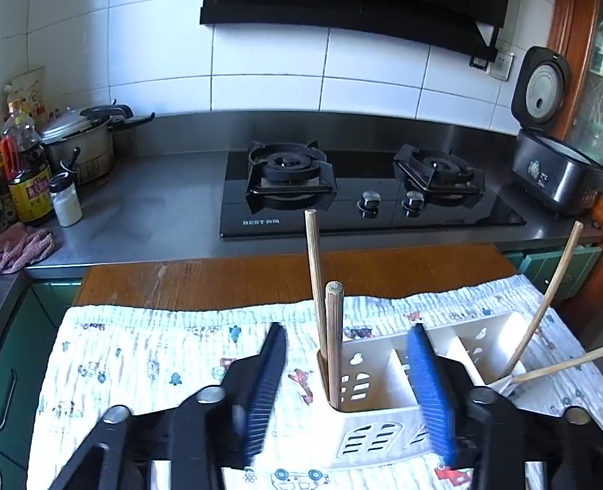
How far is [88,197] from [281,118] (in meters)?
0.592

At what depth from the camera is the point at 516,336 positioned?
0.835 feet

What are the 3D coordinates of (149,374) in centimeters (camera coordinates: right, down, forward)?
(-19.0, 15.4, 35.1)

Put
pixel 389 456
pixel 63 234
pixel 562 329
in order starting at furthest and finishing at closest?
pixel 63 234
pixel 562 329
pixel 389 456

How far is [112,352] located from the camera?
1.215 feet

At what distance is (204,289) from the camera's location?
480mm

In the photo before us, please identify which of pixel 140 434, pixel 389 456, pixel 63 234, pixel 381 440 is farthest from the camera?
pixel 63 234

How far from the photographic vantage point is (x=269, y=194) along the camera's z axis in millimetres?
741

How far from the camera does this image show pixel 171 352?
1.253 feet

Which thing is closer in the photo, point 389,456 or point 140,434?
point 140,434

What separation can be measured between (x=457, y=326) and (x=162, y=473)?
0.322m

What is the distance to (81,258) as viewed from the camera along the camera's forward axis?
1.749 feet

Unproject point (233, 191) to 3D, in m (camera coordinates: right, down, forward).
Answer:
(-0.159, -0.121, 0.748)

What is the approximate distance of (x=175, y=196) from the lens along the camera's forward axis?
72.6 centimetres

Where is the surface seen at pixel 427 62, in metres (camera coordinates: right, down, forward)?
(0.386, -0.594, 0.895)

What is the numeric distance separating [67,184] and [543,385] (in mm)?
935

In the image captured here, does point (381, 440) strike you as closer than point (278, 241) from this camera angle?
Yes

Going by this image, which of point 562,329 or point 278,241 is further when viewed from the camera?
point 278,241

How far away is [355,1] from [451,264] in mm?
742

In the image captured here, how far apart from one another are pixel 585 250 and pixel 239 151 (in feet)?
3.592

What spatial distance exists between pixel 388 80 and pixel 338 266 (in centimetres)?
70.7

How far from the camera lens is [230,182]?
30.84 inches

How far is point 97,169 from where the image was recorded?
76.2cm
